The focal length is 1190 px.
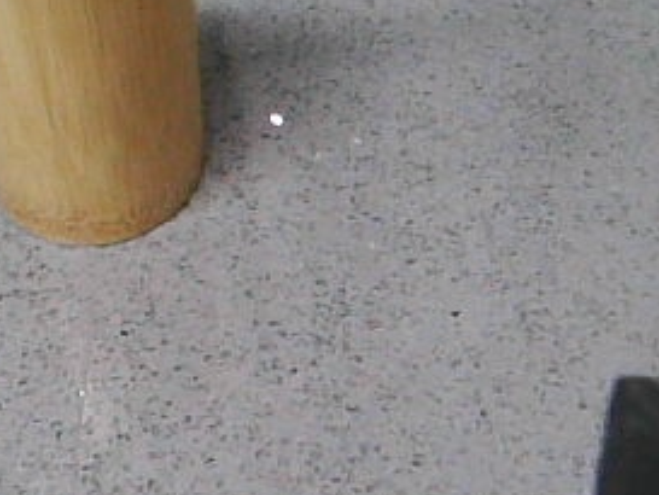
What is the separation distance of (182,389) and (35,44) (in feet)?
0.389

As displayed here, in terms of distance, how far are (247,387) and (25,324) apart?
0.077m

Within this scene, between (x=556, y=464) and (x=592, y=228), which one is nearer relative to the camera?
(x=556, y=464)

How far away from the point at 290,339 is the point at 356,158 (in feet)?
0.271

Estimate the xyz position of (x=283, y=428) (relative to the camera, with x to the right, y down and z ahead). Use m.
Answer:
(-0.014, 0.055, 0.369)

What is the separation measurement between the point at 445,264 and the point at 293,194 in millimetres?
59

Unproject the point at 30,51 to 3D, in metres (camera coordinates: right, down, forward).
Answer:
(-0.084, -0.055, 0.326)

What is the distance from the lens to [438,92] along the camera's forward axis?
18.08 inches

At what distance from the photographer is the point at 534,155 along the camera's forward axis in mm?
441

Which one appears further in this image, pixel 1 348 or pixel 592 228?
pixel 592 228

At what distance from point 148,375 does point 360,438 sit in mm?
69

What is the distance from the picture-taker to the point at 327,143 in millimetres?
441

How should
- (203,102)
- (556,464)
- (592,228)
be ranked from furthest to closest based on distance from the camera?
(203,102) > (592,228) > (556,464)

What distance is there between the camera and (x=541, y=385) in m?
0.382

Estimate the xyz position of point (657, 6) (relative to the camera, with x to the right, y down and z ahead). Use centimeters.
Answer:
(13.4, -9.9, 49.4)

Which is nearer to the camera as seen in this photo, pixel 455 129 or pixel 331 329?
pixel 331 329

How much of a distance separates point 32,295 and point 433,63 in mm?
183

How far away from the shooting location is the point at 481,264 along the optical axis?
1.345 feet

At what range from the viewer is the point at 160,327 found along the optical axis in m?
0.388

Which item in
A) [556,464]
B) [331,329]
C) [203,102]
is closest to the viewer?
[556,464]

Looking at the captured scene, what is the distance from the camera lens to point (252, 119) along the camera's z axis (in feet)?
1.466

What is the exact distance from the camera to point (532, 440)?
371 millimetres

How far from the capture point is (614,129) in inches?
17.76
